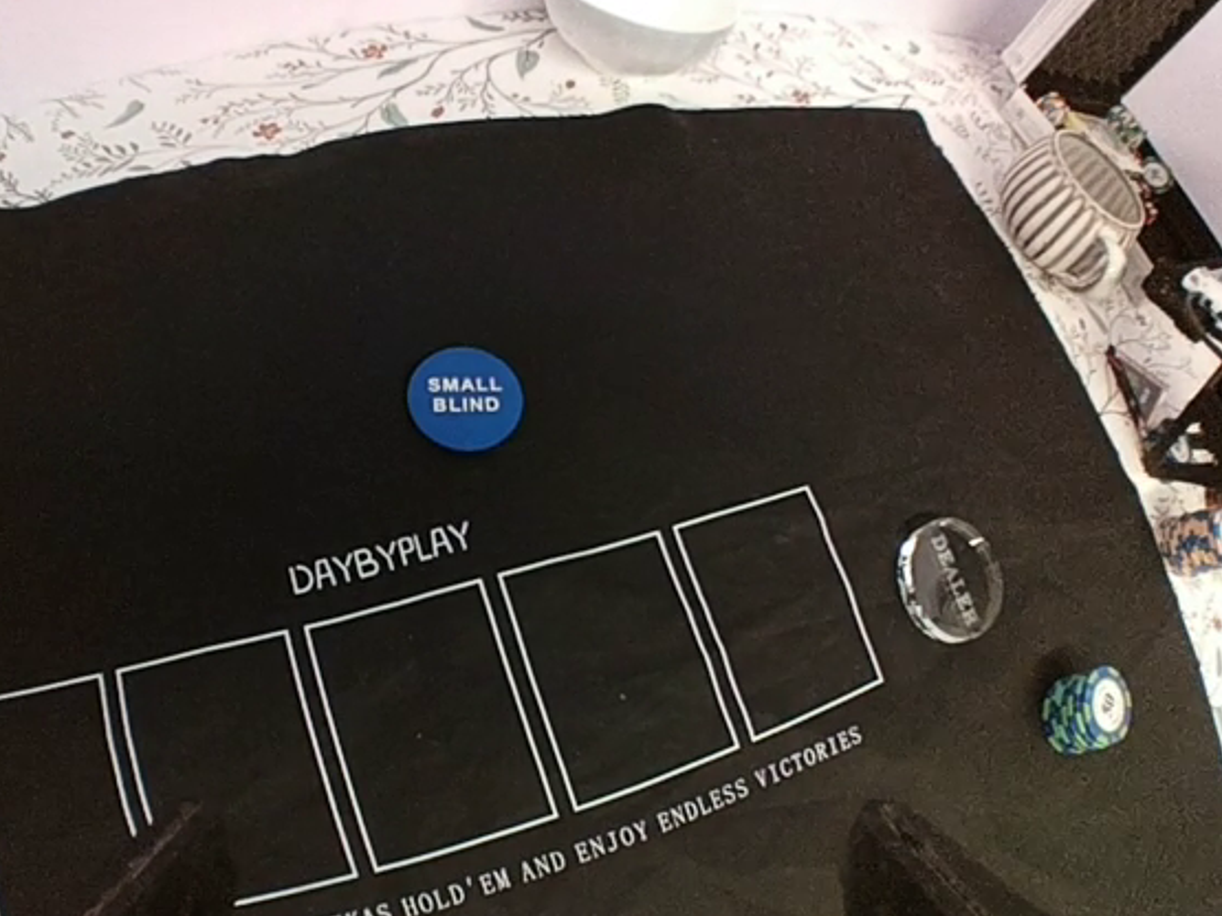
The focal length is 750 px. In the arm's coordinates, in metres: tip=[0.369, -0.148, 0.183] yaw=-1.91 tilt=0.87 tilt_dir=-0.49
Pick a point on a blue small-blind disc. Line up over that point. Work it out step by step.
Blue small-blind disc: at (463, 393)
Going straight down, the gripper lands at: (456, 807)
Error right in the picture ≈ -0.002 m
Error up in the picture ≈ 0.168 m
Picture right, in the arm's axes = (cos(yaw), sin(yaw)) = (cos(-1.91), sin(-1.91)) = (-0.333, -0.943)
Picture up, in the arm's axes = (-sin(yaw), cos(yaw)) = (0.943, -0.333)
Move = error right × picture right + error up × picture up = -0.002 × (-0.333, -0.943) + 0.168 × (0.943, -0.333) = (0.159, -0.054) m
Target = tip + move = (0.369, -0.148) + (0.159, -0.054) = (0.528, -0.202) m
Distance to move = √(0.159² + (-0.054)²) = 0.168 m
Lined up before the move (within 0.02 m)? 0.168 ≥ 0.02, so no
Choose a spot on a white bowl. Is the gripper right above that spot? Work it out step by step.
White bowl: at (663, 29)
Going straight down, the gripper lands at: (456, 807)
Error right in the picture ≈ 0.088 m
Error up in the picture ≈ 0.368 m
Picture right, in the arm's axes = (cos(yaw), sin(yaw)) = (cos(-1.91), sin(-1.91)) = (-0.333, -0.943)
Picture up, in the arm's axes = (-sin(yaw), cos(yaw)) = (0.943, -0.333)
Move = error right × picture right + error up × picture up = 0.088 × (-0.333, -0.943) + 0.368 × (0.943, -0.333) = (0.318, -0.206) m
Target = tip + move = (0.369, -0.148) + (0.318, -0.206) = (0.687, -0.354) m
Distance to move = √(0.318² + (-0.206)²) = 0.379 m
Lined up (within 0.02 m)? 0.379 ≥ 0.02, so no
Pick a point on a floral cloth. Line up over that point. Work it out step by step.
Floral cloth: at (276, 97)
Going straight down, the gripper lands at: (456, 807)
Error right in the picture ≈ -0.121 m
Error up in the picture ≈ 0.356 m
Picture right, in the arm's axes = (cos(yaw), sin(yaw)) = (cos(-1.91), sin(-1.91)) = (-0.333, -0.943)
Picture up, in the arm's axes = (-sin(yaw), cos(yaw)) = (0.943, -0.333)
Move = error right × picture right + error up × picture up = -0.121 × (-0.333, -0.943) + 0.356 × (0.943, -0.333) = (0.376, -0.004) m
Target = tip + move = (0.369, -0.148) + (0.376, -0.004) = (0.745, -0.152) m
Distance to move = √(0.376² + (-0.004)²) = 0.376 m
Lined up before the move (within 0.02 m)? 0.376 ≥ 0.02, so no
